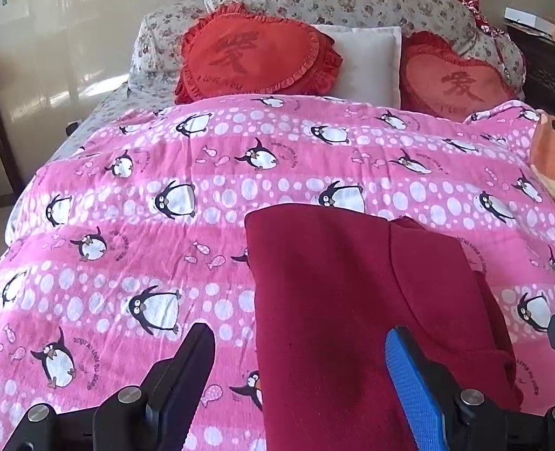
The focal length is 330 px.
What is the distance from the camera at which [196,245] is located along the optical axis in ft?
1.123

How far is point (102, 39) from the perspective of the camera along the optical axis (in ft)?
3.486

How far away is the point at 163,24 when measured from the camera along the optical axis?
824mm

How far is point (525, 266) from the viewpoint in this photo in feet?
0.953

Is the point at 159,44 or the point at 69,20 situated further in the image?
the point at 69,20

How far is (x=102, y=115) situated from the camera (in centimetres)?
77.1

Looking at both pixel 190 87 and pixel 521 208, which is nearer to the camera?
pixel 521 208

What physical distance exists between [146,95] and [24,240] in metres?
0.633

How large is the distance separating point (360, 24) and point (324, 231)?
85.0cm

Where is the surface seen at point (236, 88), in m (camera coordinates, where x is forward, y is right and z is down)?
(0.724, -0.098, -0.318)

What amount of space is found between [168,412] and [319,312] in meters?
0.158

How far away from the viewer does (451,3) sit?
0.812m

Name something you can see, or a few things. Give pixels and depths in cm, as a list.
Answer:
- dark red garment (357, 331): 20.9 cm
- pink penguin blanket (115, 250): 32.7 cm
- white pillow (368, 56): 77.7 cm

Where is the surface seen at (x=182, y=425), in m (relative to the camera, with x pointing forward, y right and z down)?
(0.076, -0.027, 0.054)

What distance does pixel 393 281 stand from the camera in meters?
0.242

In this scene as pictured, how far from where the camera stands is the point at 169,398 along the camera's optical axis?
74mm

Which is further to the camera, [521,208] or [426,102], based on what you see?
[426,102]

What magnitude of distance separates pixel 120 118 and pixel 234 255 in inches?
20.05
